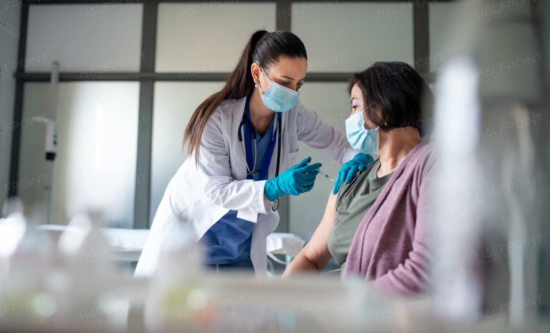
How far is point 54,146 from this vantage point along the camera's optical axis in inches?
121

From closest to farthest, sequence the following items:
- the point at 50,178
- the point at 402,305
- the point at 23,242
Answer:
1. the point at 402,305
2. the point at 23,242
3. the point at 50,178

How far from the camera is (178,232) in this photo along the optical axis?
64 cm

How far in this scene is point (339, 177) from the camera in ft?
3.80

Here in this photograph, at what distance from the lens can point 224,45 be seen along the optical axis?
3346 mm

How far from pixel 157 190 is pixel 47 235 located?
2580 millimetres

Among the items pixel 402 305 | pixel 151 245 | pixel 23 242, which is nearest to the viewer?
pixel 402 305

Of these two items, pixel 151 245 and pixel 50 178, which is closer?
pixel 151 245

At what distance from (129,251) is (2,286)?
171 cm

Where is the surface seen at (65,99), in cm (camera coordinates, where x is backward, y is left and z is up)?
(-339, 205, 66)

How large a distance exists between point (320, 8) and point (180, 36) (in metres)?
1.37

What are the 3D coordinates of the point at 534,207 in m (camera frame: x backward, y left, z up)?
(-0.51, -0.38, -0.06)

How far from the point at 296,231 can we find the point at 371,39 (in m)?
1.88

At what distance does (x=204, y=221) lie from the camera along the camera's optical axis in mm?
1363

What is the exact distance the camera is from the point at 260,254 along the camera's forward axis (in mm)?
1489

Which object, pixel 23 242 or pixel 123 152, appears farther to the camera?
pixel 123 152

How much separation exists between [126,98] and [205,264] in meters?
2.52

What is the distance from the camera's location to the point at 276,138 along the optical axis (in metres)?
1.47

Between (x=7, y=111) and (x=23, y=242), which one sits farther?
(x=7, y=111)

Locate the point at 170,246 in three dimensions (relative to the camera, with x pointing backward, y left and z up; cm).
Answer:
(-61, 18, -14)

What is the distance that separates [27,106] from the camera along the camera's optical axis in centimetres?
342

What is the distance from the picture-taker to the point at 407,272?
80 cm

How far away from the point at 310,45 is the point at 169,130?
1.53 metres
